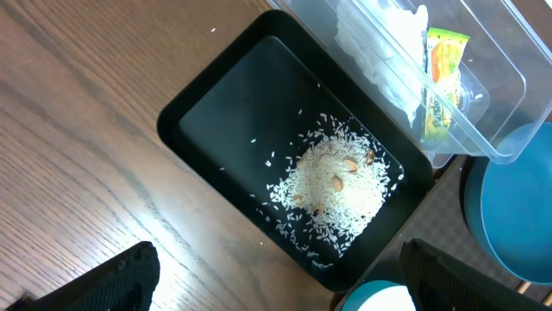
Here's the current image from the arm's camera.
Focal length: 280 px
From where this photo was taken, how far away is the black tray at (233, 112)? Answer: roughly 0.321 metres
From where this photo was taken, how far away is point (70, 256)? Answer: roughly 0.284 metres
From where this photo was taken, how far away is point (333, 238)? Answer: roughly 0.339 metres
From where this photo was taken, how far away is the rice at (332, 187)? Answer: roughly 0.340 metres
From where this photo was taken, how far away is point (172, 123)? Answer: roughly 0.303 metres
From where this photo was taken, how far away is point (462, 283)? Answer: roughly 0.064 metres
